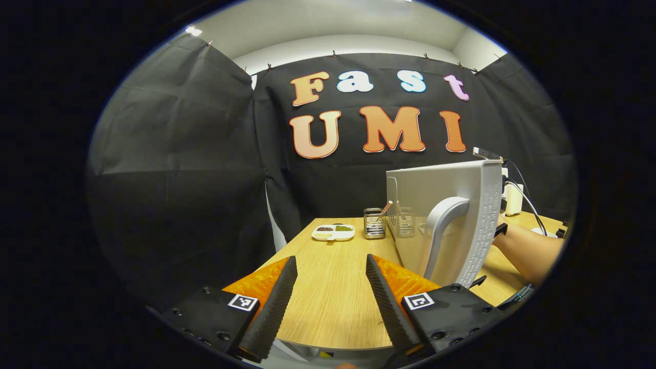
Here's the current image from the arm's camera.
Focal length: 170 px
(1) how far is the door at (446, 216) from the desk at (332, 292) in real life
(Unit: centimeters)
Solution: 26.5 centimeters
(2) Between the desk at (332, 292) and the door at (446, 216), which is nearer the lens?
Solution: the door
(3) What distance separates the surface at (329, 251) from the camera in centimeters?
Solution: 46.9 centimeters
